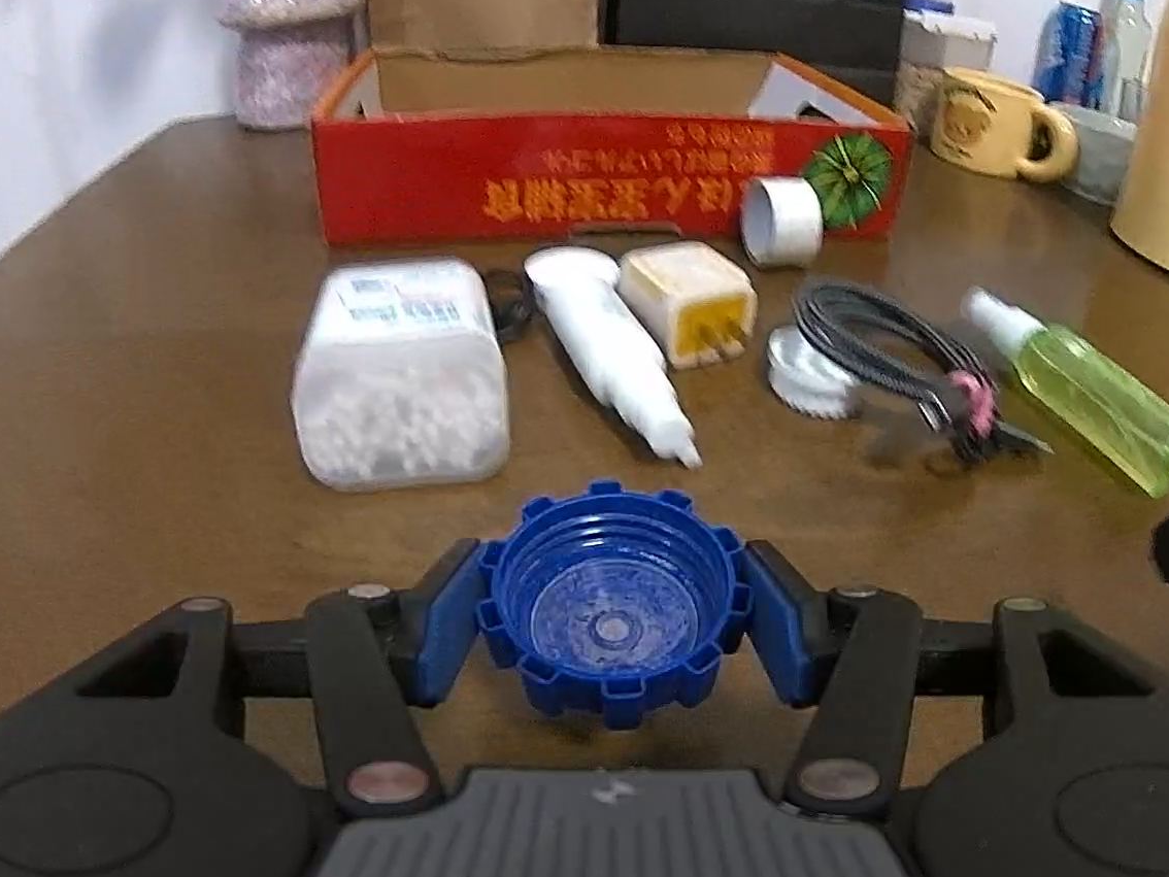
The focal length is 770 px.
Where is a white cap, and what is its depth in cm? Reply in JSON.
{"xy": [807, 376], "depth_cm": 27.6}
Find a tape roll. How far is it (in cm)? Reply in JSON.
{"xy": [782, 217], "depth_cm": 36.6}
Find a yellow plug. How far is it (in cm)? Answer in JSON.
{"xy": [687, 298], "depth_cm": 29.1}
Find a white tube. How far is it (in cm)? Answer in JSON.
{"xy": [609, 351], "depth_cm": 26.7}
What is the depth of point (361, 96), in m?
0.477
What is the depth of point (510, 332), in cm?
31.4
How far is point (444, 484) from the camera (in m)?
0.240
